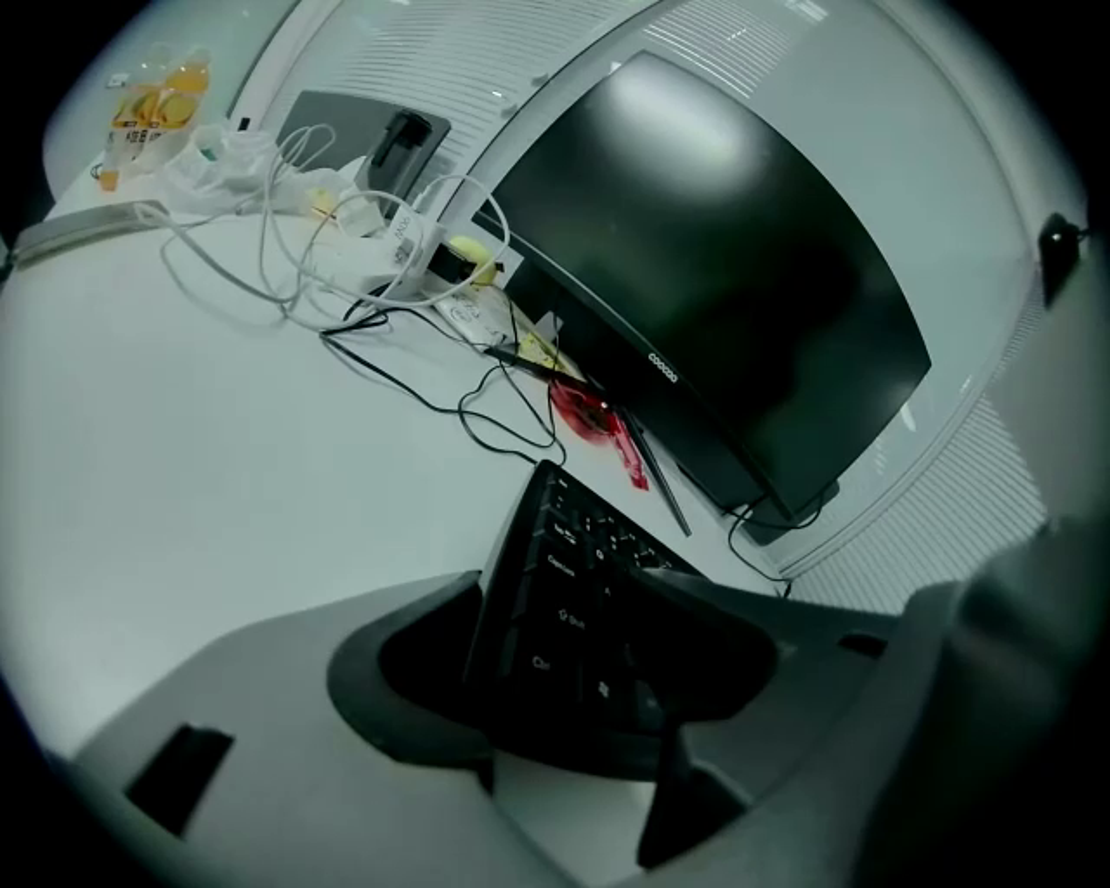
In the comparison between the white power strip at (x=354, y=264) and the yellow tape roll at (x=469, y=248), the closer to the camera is the white power strip.
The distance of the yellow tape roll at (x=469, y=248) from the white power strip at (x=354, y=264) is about 20.6 cm.
